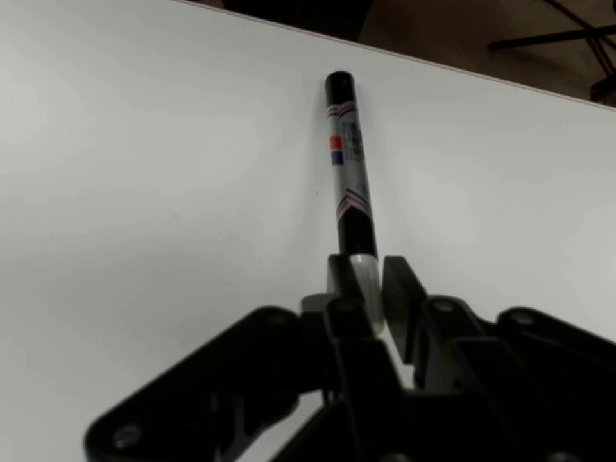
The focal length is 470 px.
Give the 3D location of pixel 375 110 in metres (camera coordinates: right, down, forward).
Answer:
(0.037, -0.066, 0.262)

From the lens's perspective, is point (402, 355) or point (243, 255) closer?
point (402, 355)

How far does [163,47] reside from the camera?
25.5 cm

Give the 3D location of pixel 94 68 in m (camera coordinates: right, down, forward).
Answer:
(-0.117, -0.089, 0.252)

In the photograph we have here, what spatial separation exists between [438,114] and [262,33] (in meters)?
0.107

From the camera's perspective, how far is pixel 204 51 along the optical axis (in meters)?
0.256

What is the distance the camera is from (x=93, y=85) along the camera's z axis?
0.252 meters

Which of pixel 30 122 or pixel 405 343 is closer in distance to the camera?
pixel 405 343

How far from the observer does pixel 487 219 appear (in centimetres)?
26.3

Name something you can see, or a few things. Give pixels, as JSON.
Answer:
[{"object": "marker", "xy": [351, 173]}]

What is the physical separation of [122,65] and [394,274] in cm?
19.3

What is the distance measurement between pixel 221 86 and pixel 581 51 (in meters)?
1.244

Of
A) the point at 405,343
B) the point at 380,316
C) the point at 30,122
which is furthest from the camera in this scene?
the point at 30,122

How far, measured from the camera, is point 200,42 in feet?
0.842

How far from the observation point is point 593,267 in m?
0.265

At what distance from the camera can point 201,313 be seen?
0.250m

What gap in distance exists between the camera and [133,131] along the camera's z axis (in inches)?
9.92

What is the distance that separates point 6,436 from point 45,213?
0.391ft
